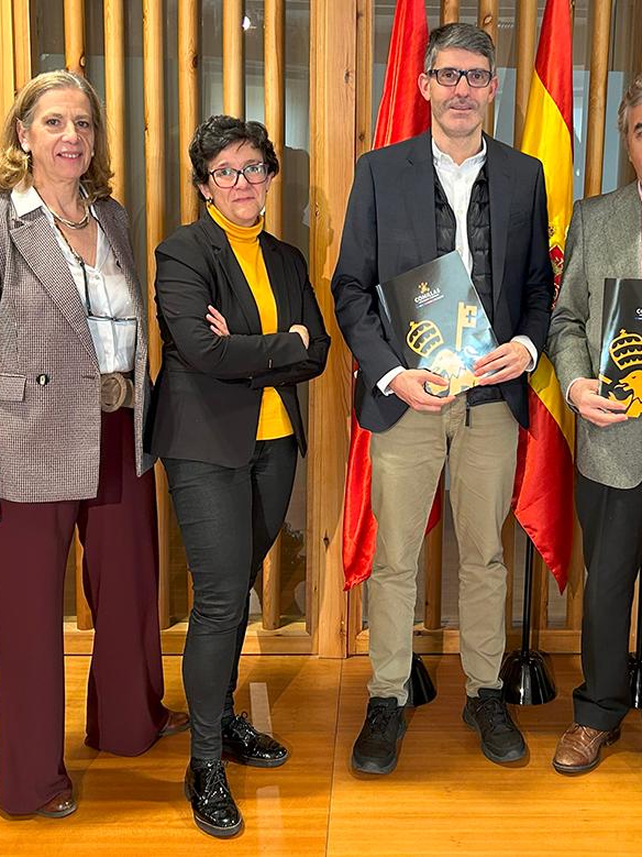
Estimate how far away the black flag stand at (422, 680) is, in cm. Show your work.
Edge pixels: (417, 653), (417, 708)
True span: about 17.6 cm
Apparent span = 708 - 653 = 55 px
Focal length: about 1000 px
Depth = focal length * true span / apparent span = 1000 * 17.6 / 55 = 320.0 cm
